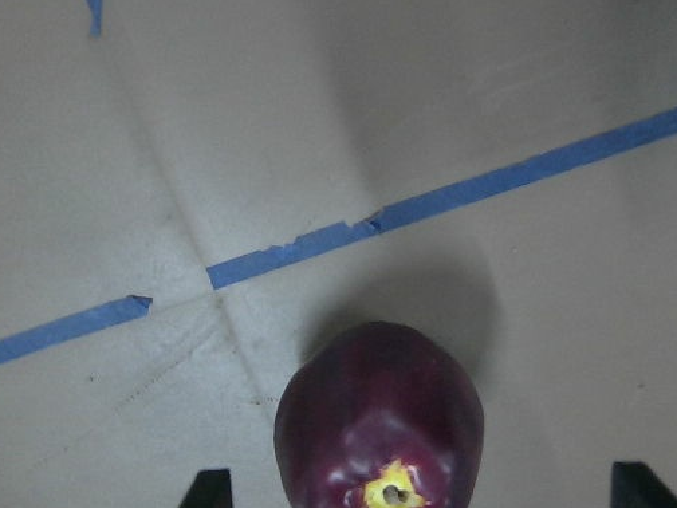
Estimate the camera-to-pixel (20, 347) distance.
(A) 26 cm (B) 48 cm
A
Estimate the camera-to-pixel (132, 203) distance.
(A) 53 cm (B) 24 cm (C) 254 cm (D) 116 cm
B
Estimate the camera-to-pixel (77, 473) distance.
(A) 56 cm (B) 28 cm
B
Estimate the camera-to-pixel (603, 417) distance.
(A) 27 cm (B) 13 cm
A
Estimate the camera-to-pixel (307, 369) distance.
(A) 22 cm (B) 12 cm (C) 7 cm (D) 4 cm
A
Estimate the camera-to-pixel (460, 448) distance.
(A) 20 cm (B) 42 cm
A
